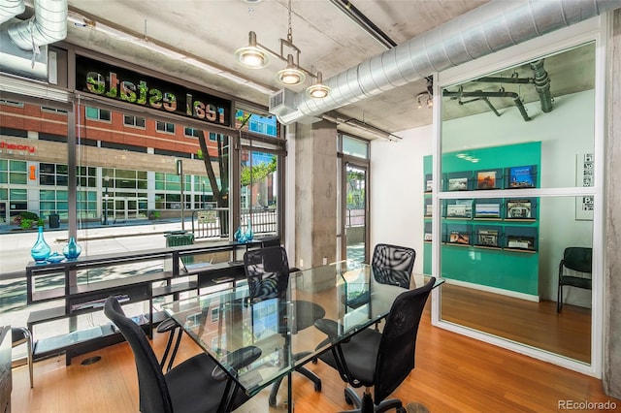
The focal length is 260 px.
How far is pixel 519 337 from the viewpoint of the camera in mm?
2887

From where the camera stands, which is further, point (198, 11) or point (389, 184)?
point (389, 184)

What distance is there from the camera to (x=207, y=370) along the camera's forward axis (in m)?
1.58

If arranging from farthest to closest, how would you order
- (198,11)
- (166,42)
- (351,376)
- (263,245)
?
(263,245)
(166,42)
(198,11)
(351,376)

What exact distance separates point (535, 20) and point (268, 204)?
3.88 m

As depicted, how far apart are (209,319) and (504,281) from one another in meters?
3.95

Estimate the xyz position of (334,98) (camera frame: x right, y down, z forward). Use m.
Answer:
(0.29, -1.31, 3.17)

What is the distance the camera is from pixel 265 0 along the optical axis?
7.29 ft

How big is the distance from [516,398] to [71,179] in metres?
4.55

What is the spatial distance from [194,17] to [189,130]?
4.89 ft

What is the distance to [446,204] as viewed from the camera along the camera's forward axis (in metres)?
3.39

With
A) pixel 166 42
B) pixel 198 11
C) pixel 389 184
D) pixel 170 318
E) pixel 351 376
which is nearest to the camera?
pixel 351 376

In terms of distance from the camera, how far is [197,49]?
9.66ft

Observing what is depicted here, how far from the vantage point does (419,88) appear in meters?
3.82

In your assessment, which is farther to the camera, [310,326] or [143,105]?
[143,105]

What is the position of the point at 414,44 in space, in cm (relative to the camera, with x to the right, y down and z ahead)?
(95, -148, 240)

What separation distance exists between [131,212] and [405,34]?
12.2 feet

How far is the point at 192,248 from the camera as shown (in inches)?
131

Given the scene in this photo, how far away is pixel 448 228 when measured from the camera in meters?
3.57

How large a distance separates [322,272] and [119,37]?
3.21 meters

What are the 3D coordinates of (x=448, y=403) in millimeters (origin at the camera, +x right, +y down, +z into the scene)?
(1048, 1497, 1989)

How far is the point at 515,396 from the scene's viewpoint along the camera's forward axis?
207cm

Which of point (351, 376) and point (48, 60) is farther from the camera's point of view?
point (48, 60)
